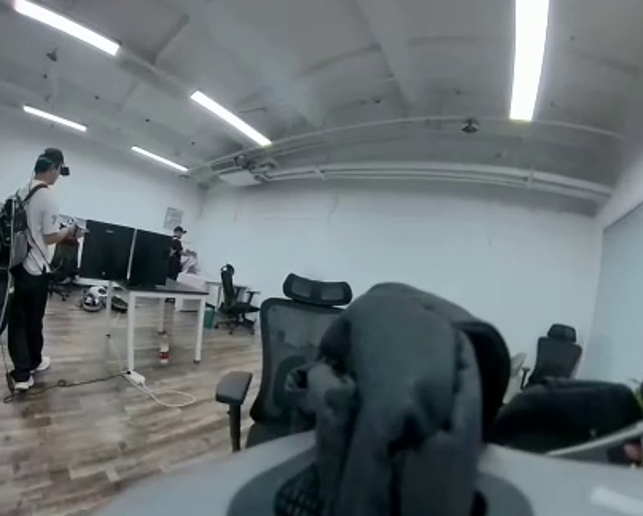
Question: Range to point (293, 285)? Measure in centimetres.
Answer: 122.2 centimetres

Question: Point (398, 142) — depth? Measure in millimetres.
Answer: 3532 millimetres

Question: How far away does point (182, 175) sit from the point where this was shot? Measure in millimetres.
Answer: 5825 millimetres

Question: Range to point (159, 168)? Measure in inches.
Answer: 209.4 inches

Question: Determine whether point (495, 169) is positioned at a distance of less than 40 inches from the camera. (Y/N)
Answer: N

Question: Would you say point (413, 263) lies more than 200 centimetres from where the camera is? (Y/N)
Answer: Y

